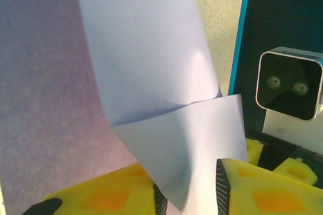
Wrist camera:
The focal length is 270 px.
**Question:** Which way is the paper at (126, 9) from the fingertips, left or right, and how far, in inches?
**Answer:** left 0.7 inches

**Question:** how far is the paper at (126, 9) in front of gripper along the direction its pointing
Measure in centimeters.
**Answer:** 0.6 centimeters

